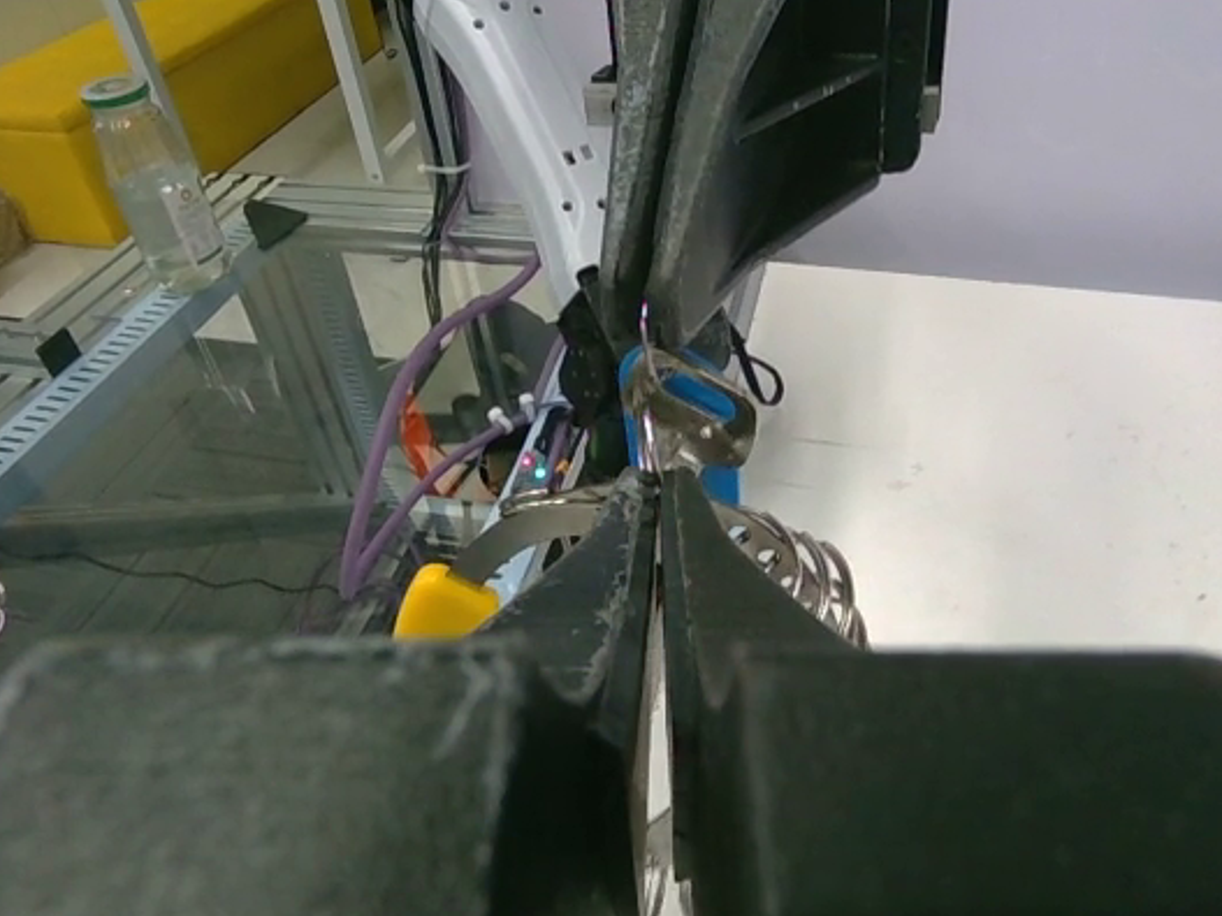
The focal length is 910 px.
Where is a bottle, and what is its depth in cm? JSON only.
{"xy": [151, 175], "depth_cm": 69.3}
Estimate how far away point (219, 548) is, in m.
0.726
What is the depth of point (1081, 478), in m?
0.544
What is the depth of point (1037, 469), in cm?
55.2
